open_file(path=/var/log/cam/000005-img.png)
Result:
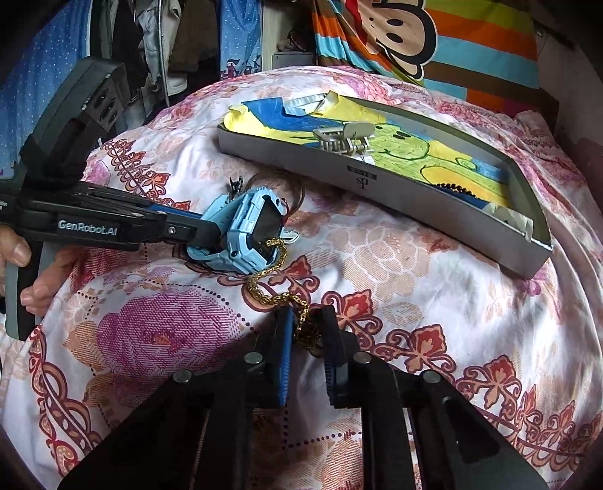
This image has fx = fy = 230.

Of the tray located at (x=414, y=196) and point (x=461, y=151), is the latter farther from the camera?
Yes.

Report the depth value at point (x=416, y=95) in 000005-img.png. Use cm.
From the lens, point (x=416, y=95) in 000005-img.png is about 81.1 centimetres away.

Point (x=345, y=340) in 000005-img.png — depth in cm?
The distance from the camera to point (x=345, y=340) in 000005-img.png comes out to 9.0 centimetres.

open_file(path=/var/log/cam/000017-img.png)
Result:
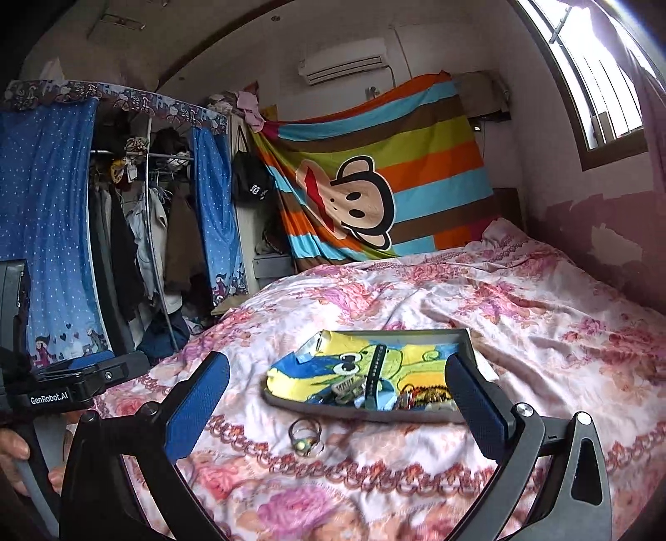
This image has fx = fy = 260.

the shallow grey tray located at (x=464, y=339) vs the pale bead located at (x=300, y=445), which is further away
As for the shallow grey tray located at (x=464, y=339) and the pale bead located at (x=300, y=445), the farther away is the shallow grey tray.

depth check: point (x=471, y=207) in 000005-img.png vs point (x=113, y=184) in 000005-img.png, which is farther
Comparing point (x=113, y=184) in 000005-img.png and point (x=471, y=207) in 000005-img.png, the more distant object is point (x=113, y=184) in 000005-img.png.

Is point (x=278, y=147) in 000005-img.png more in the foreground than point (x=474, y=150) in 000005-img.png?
Yes.

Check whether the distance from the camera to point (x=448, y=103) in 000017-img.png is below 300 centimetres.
Yes.

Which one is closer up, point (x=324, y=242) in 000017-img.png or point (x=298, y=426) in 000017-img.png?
Depth-wise, of point (x=324, y=242) in 000017-img.png and point (x=298, y=426) in 000017-img.png, the nearer is point (x=298, y=426) in 000017-img.png.

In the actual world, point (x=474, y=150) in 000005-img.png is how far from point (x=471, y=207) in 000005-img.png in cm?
Point (x=471, y=207) in 000005-img.png lies at a distance from point (x=474, y=150) in 000005-img.png of about 24.4 centimetres.

